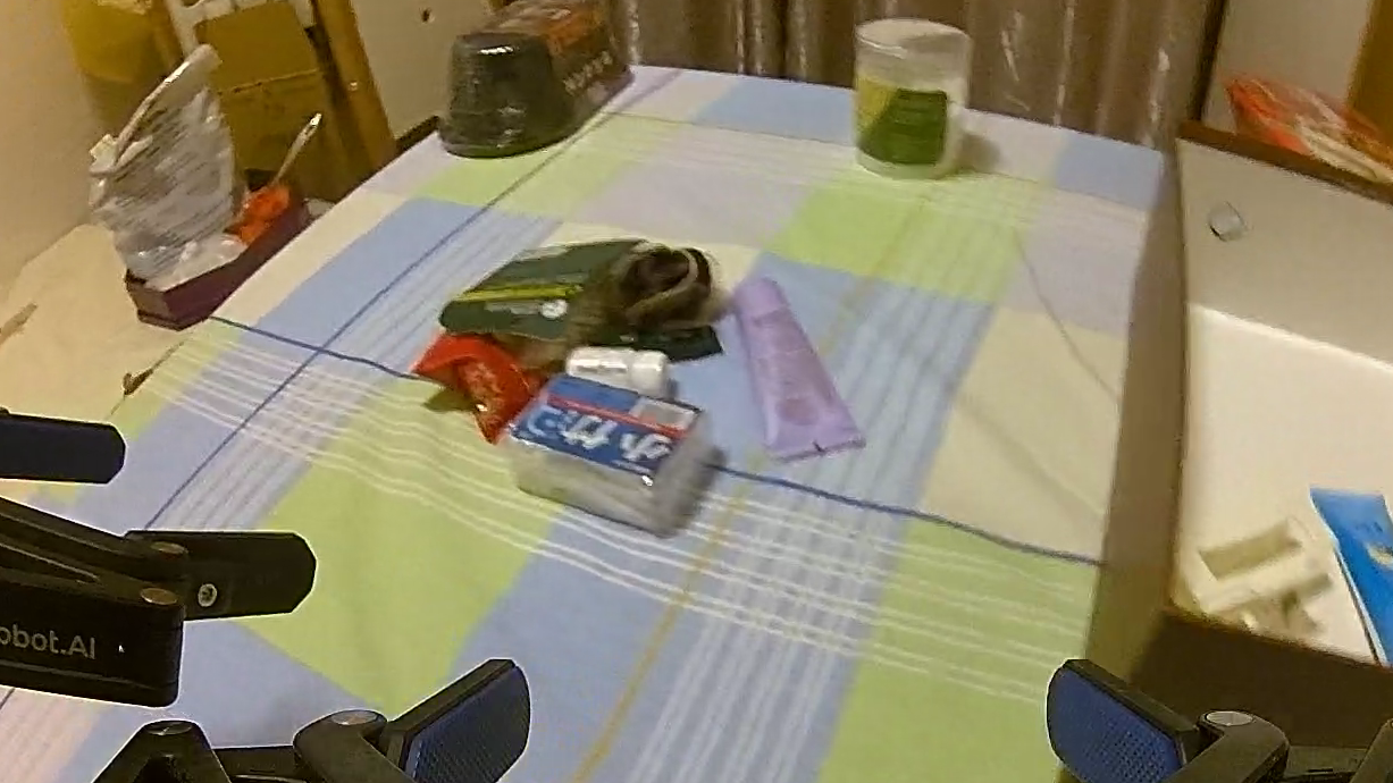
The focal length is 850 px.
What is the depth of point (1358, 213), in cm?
38.6
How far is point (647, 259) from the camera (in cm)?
42.8
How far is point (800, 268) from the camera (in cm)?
50.2
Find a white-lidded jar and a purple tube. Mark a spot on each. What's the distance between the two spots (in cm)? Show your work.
White-lidded jar: at (912, 65), depth: about 52.7 cm
Purple tube: at (805, 413), depth: about 40.2 cm
Gap in the image plane: about 25.8 cm
Depth gap = 52.7 - 40.2 = 12.5 cm
Total distance = sqrt(gap in the image plane^2 + depth gap^2) = sqrt(25.8^2 + 12.5^2) = 28.7 cm
